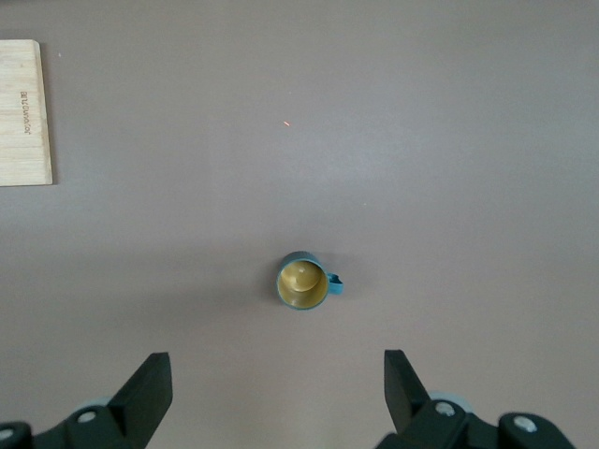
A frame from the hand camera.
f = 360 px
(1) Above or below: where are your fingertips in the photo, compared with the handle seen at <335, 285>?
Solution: The fingertips appear below the handle seen at <335, 285> in the photo.
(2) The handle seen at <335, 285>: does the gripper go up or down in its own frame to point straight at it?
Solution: Move the gripper down.
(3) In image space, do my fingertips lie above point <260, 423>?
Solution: Yes.
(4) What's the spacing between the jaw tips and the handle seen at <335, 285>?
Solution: Looks like 412 millimeters.
